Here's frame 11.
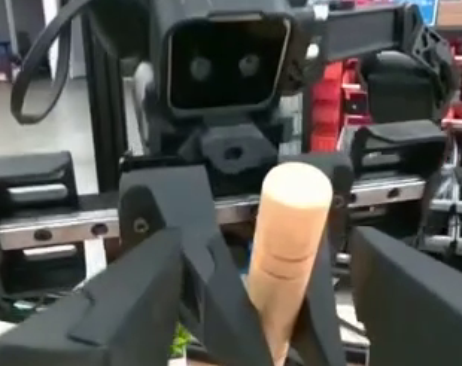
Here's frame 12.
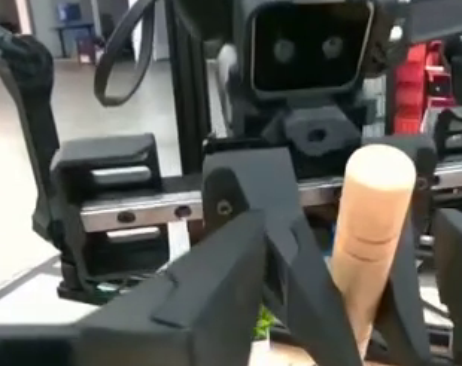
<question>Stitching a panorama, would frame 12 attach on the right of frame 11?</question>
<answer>No.</answer>
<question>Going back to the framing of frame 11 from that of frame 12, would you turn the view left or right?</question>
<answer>Right.</answer>
